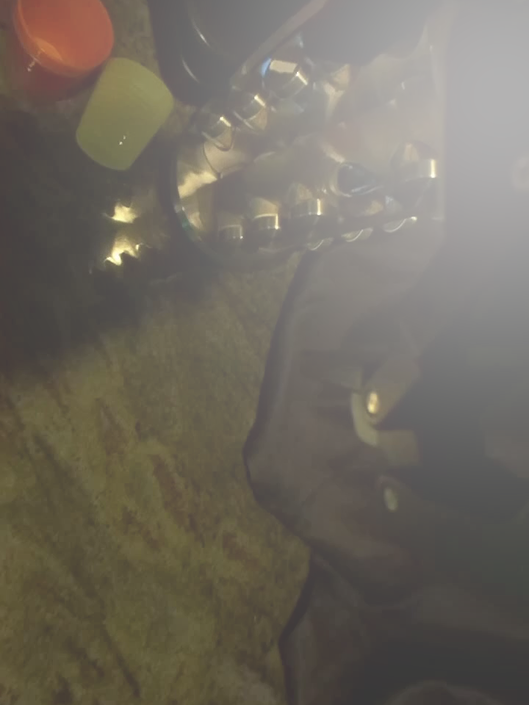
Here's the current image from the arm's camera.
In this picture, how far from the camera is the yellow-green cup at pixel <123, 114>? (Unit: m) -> 0.500 meters.
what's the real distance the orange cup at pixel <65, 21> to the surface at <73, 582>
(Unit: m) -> 0.494 meters.
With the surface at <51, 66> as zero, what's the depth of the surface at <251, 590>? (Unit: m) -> 0.213 meters.
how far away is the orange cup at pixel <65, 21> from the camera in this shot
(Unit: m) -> 0.428 meters.
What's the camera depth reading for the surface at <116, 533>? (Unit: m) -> 0.544 meters.
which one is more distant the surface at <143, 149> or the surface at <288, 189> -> The surface at <143, 149>.
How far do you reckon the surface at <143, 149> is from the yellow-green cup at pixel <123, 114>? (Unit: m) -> 0.074 meters.
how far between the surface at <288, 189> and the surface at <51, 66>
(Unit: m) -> 0.225 meters.
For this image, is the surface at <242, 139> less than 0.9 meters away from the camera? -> Yes.
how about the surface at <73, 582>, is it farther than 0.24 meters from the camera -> Yes.
